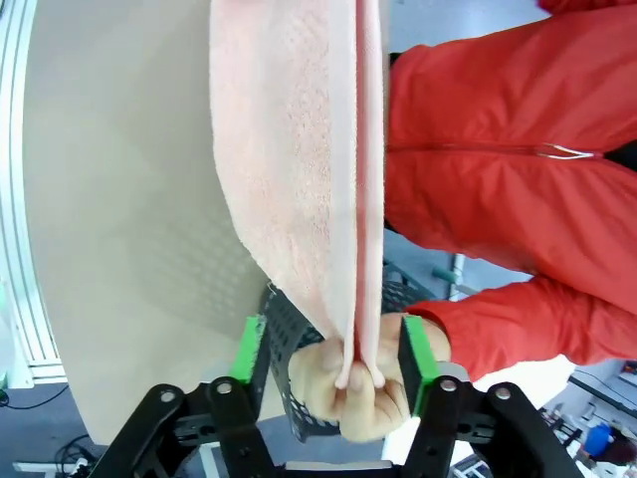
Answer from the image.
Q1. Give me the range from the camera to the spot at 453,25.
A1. It's about 165.0 cm away.

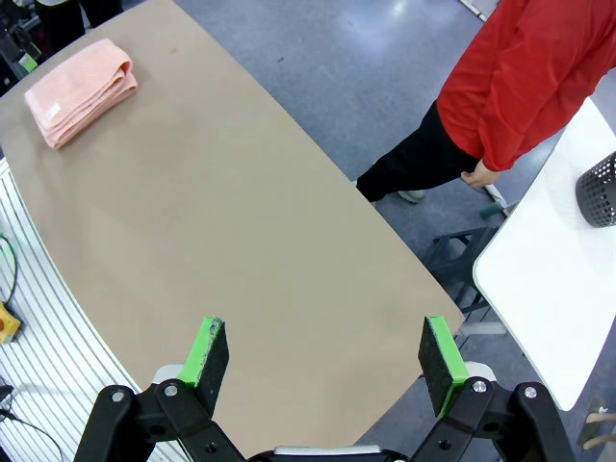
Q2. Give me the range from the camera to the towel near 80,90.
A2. It's about 62.5 cm away.

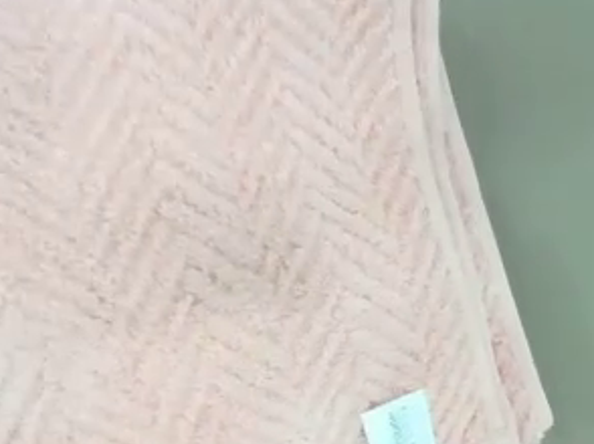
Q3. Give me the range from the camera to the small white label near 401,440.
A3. It's about 26.1 cm away.

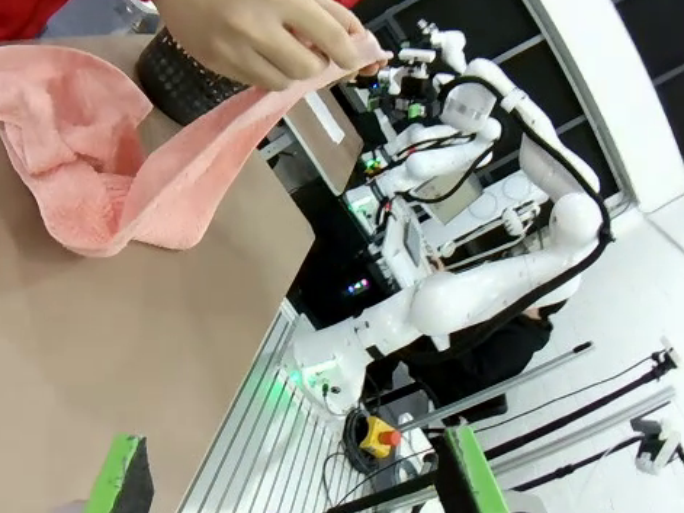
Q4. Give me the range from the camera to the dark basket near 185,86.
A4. It's about 86.7 cm away.

